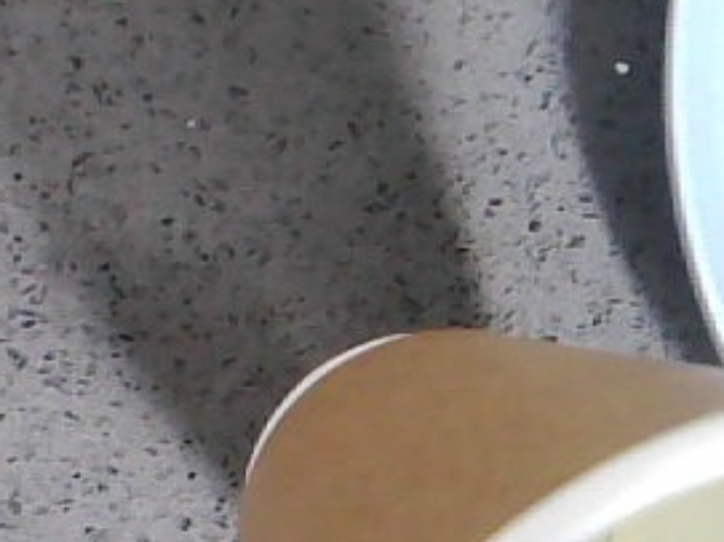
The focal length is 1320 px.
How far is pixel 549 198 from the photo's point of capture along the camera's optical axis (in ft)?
0.794

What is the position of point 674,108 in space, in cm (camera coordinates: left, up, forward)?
(-5.1, 2.7, 22.2)

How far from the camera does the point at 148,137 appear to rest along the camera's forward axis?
22.9 centimetres

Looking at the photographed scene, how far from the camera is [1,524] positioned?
0.730 ft

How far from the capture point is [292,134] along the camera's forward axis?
0.233m

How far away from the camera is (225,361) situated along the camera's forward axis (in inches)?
9.07

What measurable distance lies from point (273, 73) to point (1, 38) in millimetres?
47

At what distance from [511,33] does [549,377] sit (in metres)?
0.124

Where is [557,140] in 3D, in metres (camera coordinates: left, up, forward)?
(-0.035, 0.024, 0.243)

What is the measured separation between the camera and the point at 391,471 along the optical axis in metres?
0.118

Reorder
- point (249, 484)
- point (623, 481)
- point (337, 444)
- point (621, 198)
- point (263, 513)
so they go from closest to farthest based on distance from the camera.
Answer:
point (623, 481) → point (337, 444) → point (263, 513) → point (249, 484) → point (621, 198)

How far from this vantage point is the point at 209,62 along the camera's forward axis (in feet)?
0.758

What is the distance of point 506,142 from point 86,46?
0.076 metres

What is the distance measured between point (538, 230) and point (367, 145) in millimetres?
35

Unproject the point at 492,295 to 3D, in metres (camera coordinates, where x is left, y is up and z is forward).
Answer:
(-0.023, -0.004, 0.239)

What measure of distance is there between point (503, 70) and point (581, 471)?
16.7 cm

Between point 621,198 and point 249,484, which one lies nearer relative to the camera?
point 249,484

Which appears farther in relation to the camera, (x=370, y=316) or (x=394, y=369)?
(x=370, y=316)

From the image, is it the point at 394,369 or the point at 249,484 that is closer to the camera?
the point at 394,369

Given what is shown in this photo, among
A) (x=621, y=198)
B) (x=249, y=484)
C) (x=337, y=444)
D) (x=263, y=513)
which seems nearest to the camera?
(x=337, y=444)

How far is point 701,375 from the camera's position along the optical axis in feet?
0.345

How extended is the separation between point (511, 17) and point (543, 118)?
1.9cm

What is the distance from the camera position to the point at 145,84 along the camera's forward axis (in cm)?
22.9
